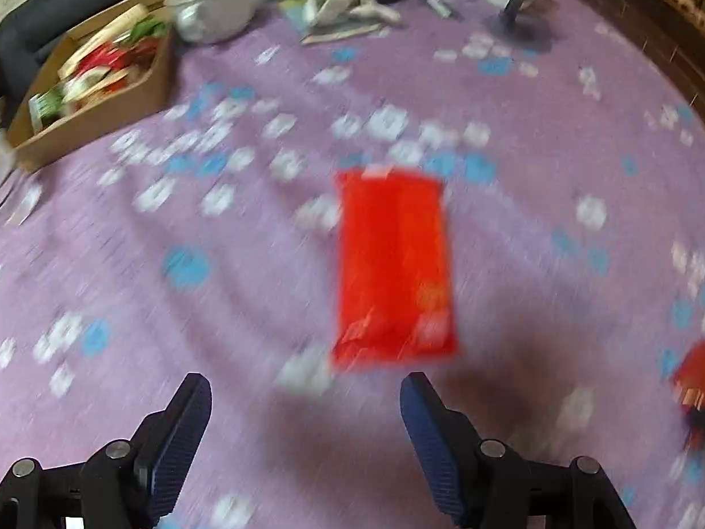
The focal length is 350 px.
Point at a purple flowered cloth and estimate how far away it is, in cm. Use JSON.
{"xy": [265, 282], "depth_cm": 19.1}
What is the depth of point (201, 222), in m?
0.211
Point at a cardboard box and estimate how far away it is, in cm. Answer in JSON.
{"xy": [94, 111], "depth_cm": 24.3}
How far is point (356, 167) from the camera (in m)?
0.208
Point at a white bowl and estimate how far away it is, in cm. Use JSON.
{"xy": [213, 2], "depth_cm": 25.1}
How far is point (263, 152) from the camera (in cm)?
22.3
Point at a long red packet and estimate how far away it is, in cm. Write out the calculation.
Pixel: (394, 266)
Endpoints: (339, 269), (449, 260)
Span in the image = sqrt((449 - 339)**2 + (269 - 260)**2) = 110 px
Real span ~ 5.7 cm
Distance from the camera = focal length * real span / span in the image = 350 * 5.7 / 110 = 18.1 cm
